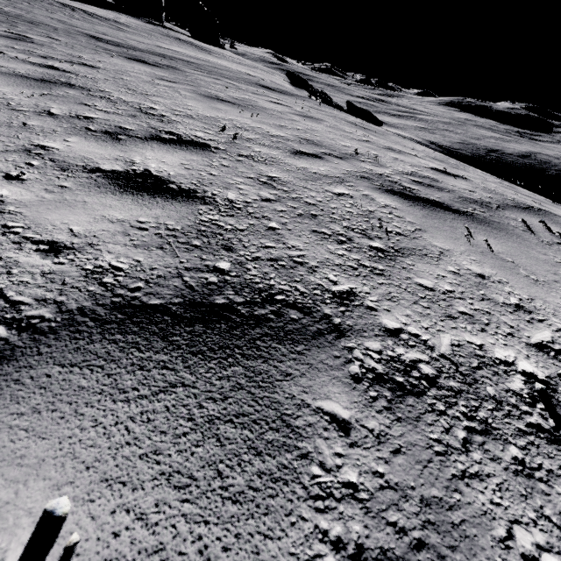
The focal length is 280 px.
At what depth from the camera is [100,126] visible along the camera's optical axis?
91.8 inches

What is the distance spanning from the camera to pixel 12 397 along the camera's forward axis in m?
0.64

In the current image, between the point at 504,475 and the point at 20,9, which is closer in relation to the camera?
the point at 504,475

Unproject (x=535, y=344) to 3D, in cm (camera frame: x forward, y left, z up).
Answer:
(123, -112, -28)

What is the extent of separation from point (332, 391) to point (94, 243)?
3.50ft

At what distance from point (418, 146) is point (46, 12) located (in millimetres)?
21645

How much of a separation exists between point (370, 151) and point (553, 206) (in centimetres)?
357

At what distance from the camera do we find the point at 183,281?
3.49 feet

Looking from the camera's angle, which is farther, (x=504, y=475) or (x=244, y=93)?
(x=244, y=93)

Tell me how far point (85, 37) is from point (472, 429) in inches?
565

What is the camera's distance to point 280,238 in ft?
4.88

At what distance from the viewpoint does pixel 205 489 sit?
1.91 ft

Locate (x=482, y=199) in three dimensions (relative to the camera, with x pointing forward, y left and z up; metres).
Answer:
(3.25, -2.34, 0.94)

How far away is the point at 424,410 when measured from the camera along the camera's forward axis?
0.84 meters

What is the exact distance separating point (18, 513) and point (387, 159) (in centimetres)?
442

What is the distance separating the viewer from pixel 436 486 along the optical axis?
684mm

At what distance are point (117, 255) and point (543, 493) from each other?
152 cm

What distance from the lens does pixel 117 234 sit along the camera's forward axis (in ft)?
3.97

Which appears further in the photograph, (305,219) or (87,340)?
(305,219)

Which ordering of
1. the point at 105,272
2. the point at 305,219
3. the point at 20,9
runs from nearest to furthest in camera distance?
the point at 105,272, the point at 305,219, the point at 20,9

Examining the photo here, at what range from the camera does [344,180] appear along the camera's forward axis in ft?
8.68

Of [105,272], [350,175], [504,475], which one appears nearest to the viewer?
[504,475]

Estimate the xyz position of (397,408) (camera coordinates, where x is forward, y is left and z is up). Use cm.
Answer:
(83, -35, -38)
